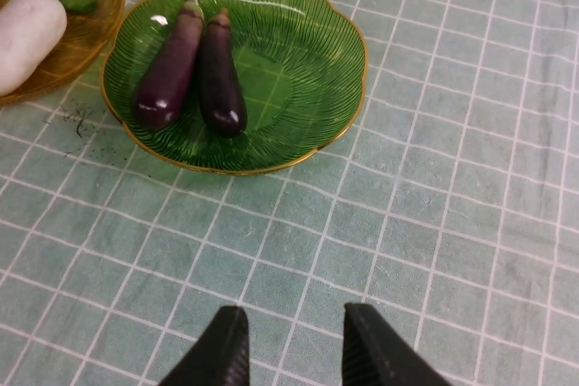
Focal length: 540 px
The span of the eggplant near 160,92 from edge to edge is 3.9 centimeters.
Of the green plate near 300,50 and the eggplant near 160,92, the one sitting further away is the green plate.
